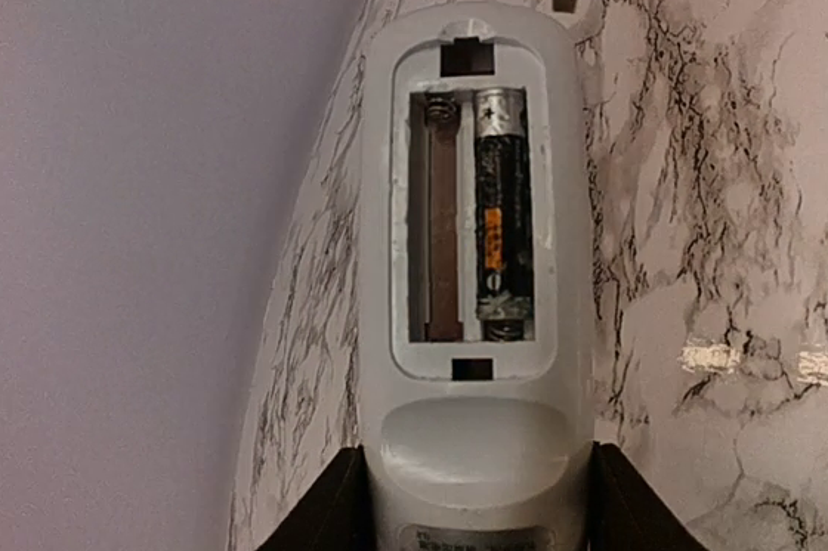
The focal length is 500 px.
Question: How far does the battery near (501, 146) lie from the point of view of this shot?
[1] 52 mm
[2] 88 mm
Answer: [2] 88 mm

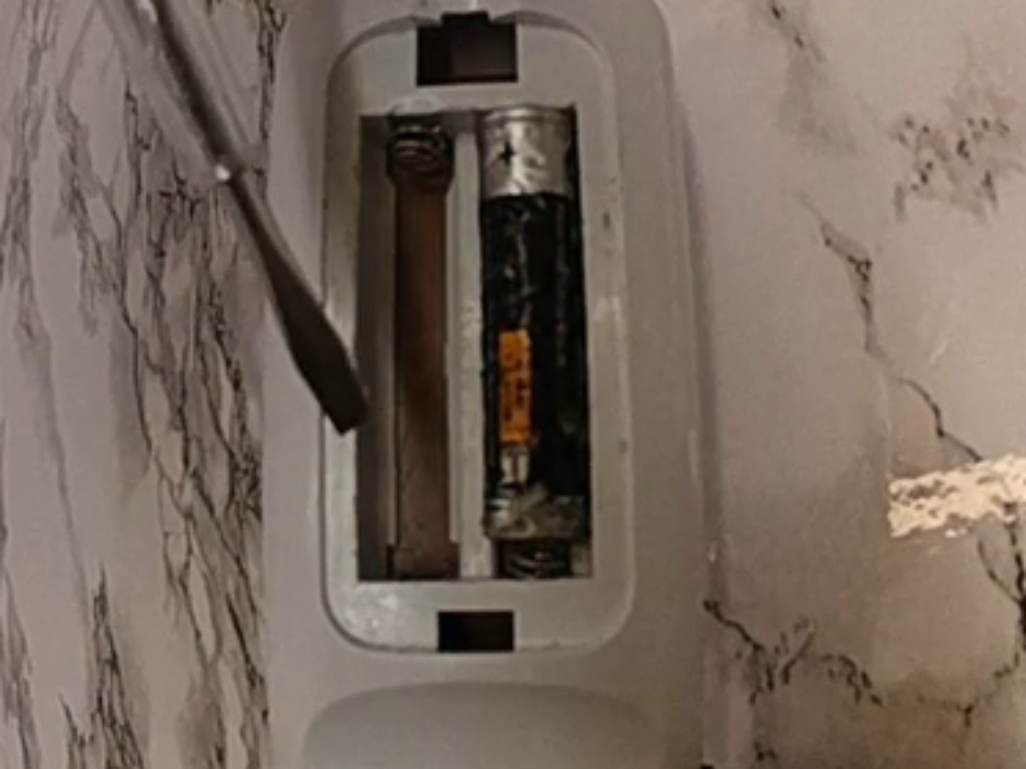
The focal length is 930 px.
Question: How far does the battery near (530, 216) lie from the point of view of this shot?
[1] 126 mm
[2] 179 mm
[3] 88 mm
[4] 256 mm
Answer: [3] 88 mm

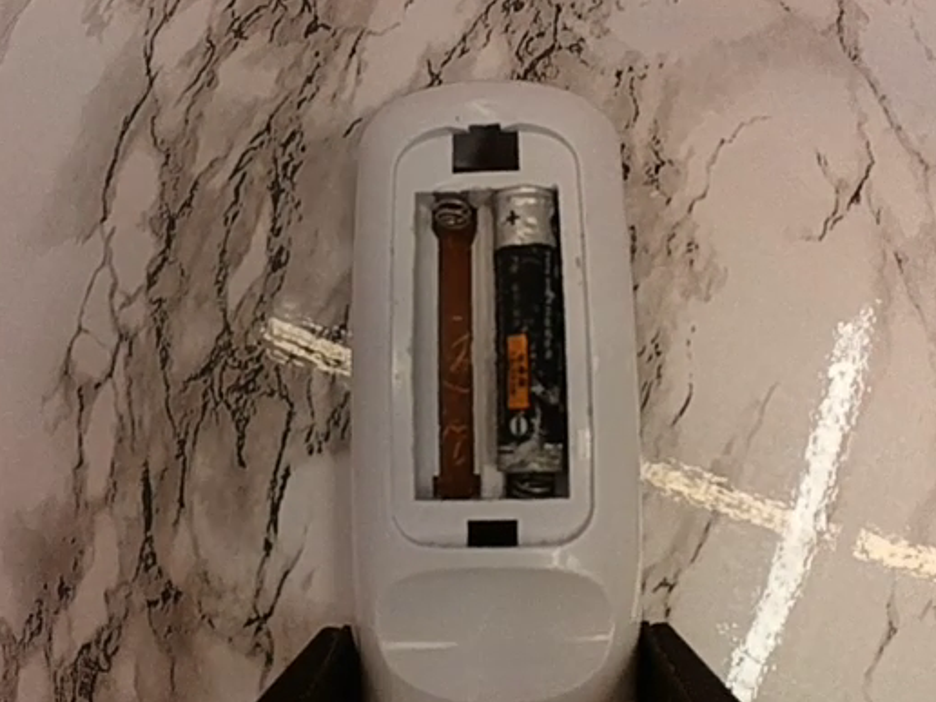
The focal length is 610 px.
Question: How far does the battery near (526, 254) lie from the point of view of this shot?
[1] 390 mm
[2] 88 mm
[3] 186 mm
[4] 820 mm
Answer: [2] 88 mm

